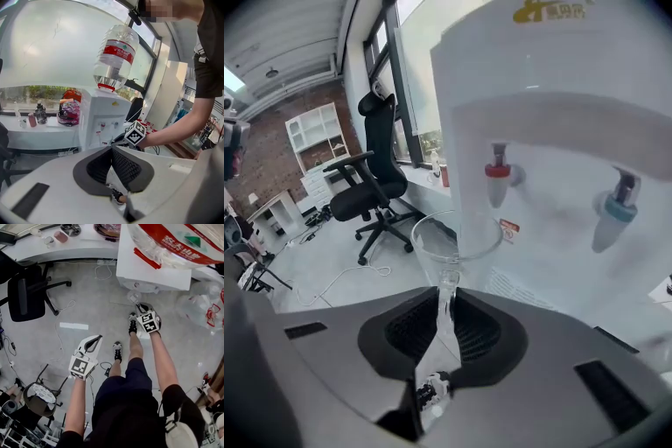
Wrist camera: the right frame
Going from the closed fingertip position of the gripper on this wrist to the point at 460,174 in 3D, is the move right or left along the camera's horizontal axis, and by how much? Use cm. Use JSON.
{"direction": "right", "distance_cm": 2.3}

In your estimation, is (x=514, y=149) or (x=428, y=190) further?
(x=428, y=190)

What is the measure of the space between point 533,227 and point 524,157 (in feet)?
0.31

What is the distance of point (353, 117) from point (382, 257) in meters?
2.85

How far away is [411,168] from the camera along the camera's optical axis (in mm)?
1502

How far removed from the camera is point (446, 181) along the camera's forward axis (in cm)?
87.2

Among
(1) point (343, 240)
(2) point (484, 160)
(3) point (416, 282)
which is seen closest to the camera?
(2) point (484, 160)

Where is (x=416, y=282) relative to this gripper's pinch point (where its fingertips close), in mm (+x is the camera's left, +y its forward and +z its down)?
(194, 663, 316)

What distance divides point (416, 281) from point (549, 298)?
2.442 ft

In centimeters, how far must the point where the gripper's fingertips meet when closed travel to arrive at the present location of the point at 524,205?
13.8

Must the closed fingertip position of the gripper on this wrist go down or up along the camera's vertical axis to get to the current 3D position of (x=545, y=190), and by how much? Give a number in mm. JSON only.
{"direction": "up", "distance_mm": 88}

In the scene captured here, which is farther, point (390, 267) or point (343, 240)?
point (343, 240)

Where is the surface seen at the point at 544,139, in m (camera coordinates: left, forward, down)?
(-0.090, 0.093, -0.079)

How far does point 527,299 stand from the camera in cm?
22.3

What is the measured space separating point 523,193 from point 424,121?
4.579 ft

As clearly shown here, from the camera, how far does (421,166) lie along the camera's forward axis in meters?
1.43

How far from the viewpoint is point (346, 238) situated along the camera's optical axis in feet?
3.98

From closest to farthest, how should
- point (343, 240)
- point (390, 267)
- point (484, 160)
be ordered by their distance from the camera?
point (484, 160) < point (390, 267) < point (343, 240)

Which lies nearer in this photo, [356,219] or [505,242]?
[505,242]

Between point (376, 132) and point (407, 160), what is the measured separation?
905mm

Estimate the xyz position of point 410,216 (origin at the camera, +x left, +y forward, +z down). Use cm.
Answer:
(36.5, 126.7, -7.3)

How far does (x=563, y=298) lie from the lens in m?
0.16

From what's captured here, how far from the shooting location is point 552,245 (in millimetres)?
147

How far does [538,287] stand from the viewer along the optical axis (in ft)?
0.65

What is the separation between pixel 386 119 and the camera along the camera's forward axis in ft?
2.25

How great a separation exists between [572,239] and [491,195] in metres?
0.11

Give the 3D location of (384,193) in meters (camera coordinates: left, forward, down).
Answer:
(0.381, 0.737, -0.180)
